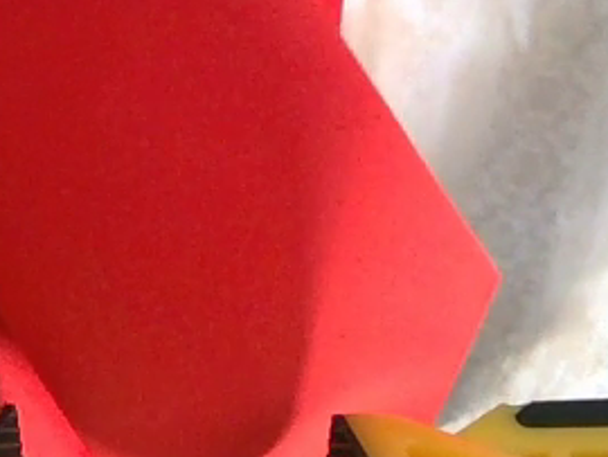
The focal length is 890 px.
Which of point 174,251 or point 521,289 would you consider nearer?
point 174,251

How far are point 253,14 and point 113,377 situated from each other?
4.0 cm

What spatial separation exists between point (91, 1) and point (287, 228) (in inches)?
1.35

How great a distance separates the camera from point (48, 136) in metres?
0.076

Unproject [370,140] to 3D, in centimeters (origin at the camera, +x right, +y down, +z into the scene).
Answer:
(0.7, -1.0, 10.1)

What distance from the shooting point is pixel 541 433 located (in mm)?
151

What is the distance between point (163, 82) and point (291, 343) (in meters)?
0.036

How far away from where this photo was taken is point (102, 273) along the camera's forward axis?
0.085 m

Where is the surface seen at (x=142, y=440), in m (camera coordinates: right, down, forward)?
(-0.018, 0.023, 0.098)

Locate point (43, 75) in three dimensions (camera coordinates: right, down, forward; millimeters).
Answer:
(-22, -13, 74)

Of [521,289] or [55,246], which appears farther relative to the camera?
[521,289]

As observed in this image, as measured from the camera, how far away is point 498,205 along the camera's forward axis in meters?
0.184

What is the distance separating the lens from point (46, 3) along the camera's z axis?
0.234 ft

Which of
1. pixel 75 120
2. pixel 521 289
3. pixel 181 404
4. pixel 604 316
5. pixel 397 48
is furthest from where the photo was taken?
pixel 604 316

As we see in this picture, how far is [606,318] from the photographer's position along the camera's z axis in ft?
0.895

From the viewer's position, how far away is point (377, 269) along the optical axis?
10.9 cm

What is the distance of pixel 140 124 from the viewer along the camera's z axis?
81 millimetres

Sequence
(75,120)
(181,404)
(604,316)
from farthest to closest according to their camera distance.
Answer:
(604,316)
(181,404)
(75,120)

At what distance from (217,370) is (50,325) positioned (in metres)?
0.021

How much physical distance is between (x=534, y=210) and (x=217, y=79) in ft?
0.420

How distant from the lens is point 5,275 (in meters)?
0.081

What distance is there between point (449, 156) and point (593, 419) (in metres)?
0.048

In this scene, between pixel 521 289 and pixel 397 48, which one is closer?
pixel 397 48
